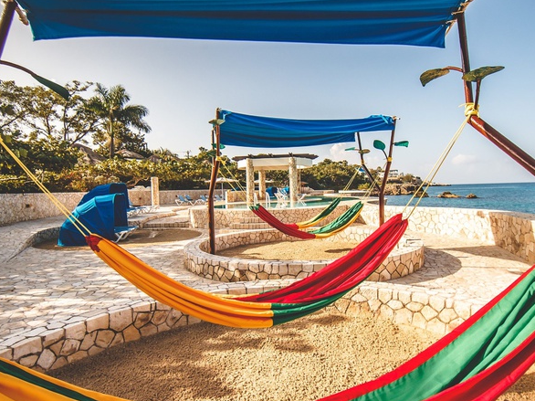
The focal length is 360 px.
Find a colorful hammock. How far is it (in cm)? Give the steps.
Location: (259, 302)
Endpoints: (100, 258), (393, 247)
Size in the image = √((393 − 100)² + (258 − 247)²) = 293 px
True size ≈ 198.3 cm
Depth = focal length × true size / size in the image = 360 × 198.3 / 293 = 243.6 cm
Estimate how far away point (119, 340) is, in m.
2.768
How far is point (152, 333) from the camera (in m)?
2.925
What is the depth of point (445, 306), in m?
2.877
